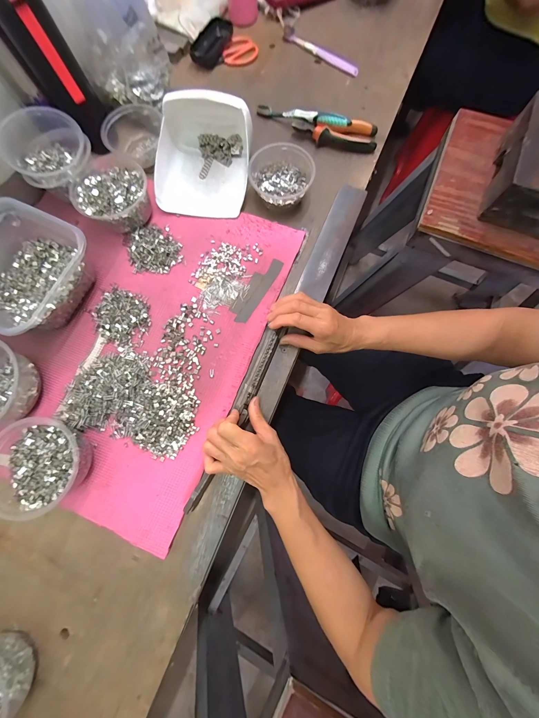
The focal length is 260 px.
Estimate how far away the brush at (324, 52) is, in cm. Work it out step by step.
Edges: (283, 30), (357, 75)
True span parallel to the image plane ≈ 17.7 cm
Span in the image = √((357 - 283)² + (75 - 30)²) = 87 px
Depth = focal length × true span / span in the image = 260 × 17.7 / 87 = 52.9 cm
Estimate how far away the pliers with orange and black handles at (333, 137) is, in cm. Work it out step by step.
Edges: (292, 128), (376, 142)
True span parallel to the image plane ≈ 15.5 cm
Span in the image = √((376 - 292)² + (142 - 128)²) = 85 px
Depth = focal length × true span / span in the image = 260 × 15.5 / 85 = 47.4 cm
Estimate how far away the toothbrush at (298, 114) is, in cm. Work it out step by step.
Edges: (256, 110), (351, 121)
True span parallel to the image plane ≈ 17.4 cm
Span in the image = √((351 - 256)² + (121 - 110)²) = 96 px
Depth = focal length × true span / span in the image = 260 × 17.4 / 96 = 47.1 cm
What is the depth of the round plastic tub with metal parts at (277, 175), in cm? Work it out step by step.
Edges: (248, 174), (315, 174)
True span parallel to the image plane ≈ 11.3 cm
Span in the image = 315 - 248 = 67 px
Depth = focal length × true span / span in the image = 260 × 11.3 / 67 = 43.9 cm
